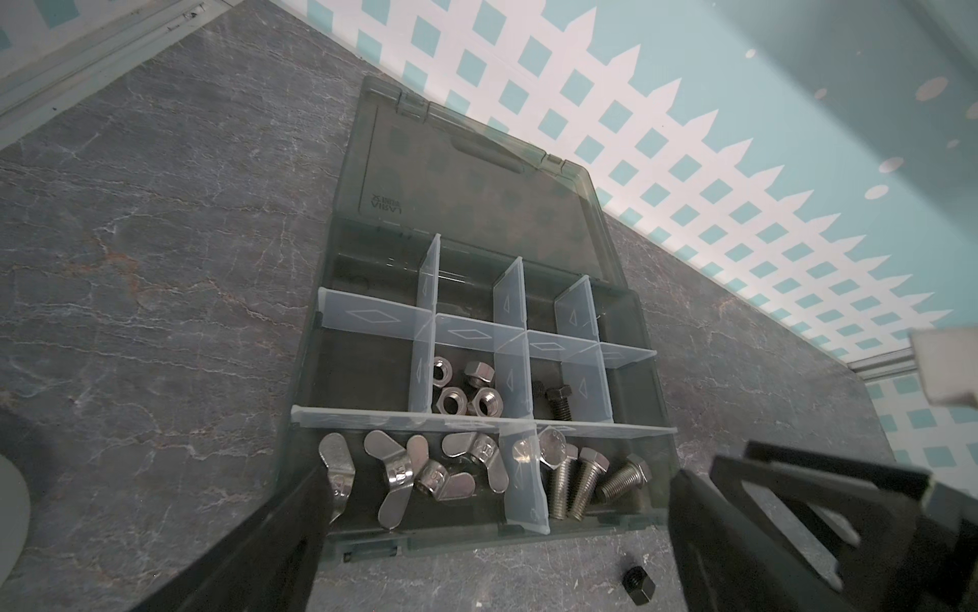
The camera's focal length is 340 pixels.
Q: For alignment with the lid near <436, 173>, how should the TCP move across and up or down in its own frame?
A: left 0.058 m, then up 0.034 m
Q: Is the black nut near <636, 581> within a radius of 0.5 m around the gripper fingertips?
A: yes
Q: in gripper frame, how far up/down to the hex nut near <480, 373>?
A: down 0.081 m
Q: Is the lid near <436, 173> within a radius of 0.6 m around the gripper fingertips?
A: yes
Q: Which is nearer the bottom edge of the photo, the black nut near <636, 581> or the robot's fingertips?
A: the black nut near <636, 581>
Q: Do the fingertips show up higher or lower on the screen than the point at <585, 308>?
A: lower
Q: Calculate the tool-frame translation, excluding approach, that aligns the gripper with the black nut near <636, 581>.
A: right 0.115 m, then down 0.225 m
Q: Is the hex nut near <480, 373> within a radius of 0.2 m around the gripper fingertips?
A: yes
